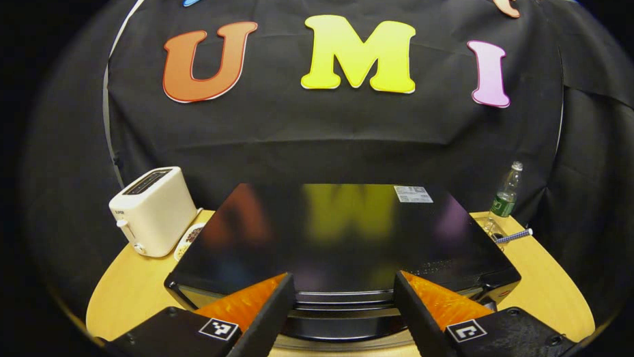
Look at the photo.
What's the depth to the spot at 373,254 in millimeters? It's 163 mm away.
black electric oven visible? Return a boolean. True
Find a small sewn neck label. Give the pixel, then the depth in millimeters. I don't see a small sewn neck label.
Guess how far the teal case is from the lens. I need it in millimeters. No teal case in view, so I can't say.
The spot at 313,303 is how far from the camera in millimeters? 123 mm.
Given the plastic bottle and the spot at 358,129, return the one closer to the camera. Pretty sure it's the plastic bottle.
